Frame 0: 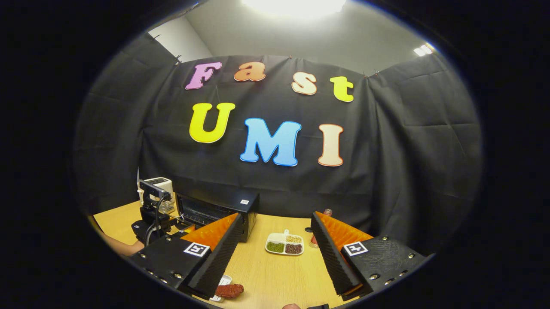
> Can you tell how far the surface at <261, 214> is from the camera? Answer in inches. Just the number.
30
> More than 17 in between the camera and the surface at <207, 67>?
Yes
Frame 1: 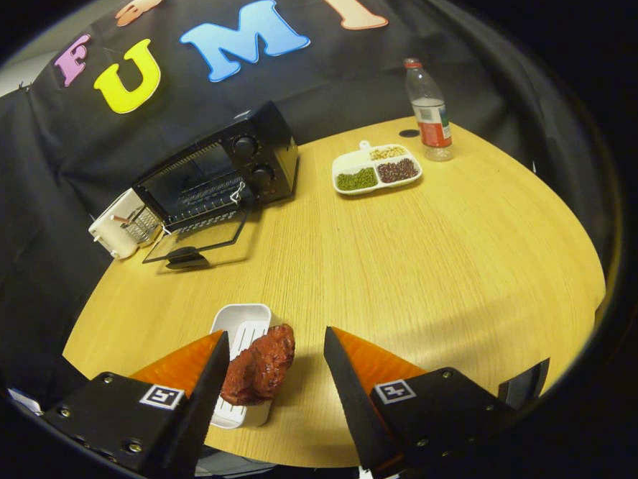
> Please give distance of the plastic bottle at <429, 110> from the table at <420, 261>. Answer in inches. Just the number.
11
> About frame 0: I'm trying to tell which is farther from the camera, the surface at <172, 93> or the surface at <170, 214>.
surface at <172, 93>
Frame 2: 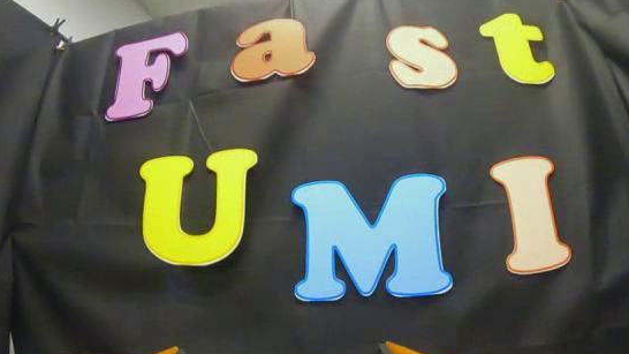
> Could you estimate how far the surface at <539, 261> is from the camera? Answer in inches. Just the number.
27
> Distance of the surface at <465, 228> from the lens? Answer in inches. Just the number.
29
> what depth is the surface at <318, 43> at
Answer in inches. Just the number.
39
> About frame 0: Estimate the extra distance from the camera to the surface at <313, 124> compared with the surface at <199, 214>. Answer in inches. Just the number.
13
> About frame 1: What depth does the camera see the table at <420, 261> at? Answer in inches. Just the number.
9
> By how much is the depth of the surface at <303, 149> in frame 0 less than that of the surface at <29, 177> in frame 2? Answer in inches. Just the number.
5
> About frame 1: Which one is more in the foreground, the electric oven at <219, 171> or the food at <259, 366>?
food
